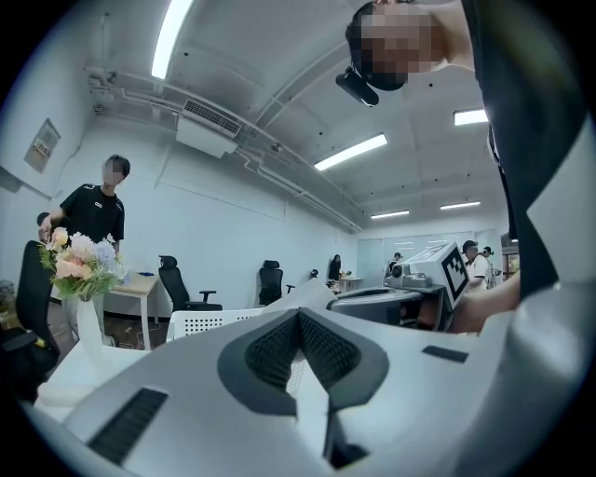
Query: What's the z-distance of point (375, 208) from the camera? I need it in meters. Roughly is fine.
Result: Roughly 5.25 m from the viewpoint.
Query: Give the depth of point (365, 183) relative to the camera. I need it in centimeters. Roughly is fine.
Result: About 411 cm.
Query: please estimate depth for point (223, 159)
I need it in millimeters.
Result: About 2447 mm.
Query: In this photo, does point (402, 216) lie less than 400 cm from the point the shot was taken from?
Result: No
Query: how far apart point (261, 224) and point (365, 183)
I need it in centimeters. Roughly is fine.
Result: My estimate is 349 cm.
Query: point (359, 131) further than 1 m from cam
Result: Yes
